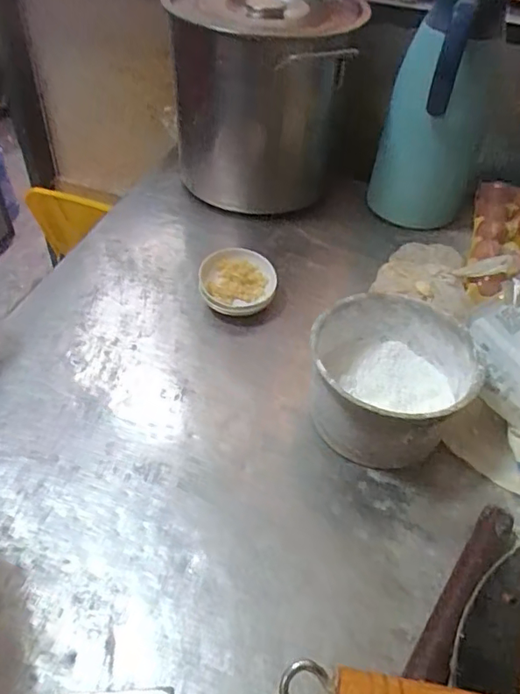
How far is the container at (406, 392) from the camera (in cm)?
52.6
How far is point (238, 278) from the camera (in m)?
0.633
